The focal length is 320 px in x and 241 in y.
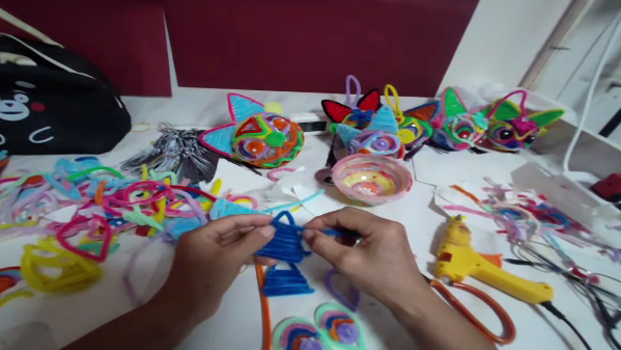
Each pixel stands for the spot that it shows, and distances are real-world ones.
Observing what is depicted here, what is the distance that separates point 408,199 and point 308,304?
0.803 feet

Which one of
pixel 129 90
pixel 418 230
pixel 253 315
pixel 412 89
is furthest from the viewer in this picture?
pixel 412 89

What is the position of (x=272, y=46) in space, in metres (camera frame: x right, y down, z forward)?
(-0.069, -0.306, 0.575)

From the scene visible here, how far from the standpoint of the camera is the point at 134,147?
0.548m

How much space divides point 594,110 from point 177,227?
2.962 feet

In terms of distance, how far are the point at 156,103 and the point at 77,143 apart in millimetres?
177

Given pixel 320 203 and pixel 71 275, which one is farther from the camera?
pixel 320 203

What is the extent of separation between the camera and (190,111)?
631 millimetres

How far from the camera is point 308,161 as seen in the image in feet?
1.807

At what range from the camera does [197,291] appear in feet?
0.793

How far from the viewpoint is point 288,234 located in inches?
12.15

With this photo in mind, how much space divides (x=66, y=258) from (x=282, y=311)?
0.223 metres

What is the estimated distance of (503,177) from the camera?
538mm

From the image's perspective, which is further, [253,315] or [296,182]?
[296,182]

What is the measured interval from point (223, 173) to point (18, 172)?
26.9 cm

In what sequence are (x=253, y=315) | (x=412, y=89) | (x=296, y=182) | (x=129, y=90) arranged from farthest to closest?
1. (x=412, y=89)
2. (x=129, y=90)
3. (x=296, y=182)
4. (x=253, y=315)

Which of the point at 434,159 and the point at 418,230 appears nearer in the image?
the point at 418,230

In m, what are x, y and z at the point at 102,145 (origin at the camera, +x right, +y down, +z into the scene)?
(-0.339, -0.064, 0.520)

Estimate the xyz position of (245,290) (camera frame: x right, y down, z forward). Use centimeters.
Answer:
(-6.5, 15.3, 32.7)

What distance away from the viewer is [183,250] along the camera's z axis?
265mm

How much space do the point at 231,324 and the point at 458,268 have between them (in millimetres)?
239

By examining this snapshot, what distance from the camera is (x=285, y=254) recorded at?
0.304 metres

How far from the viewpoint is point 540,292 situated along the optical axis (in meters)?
0.329
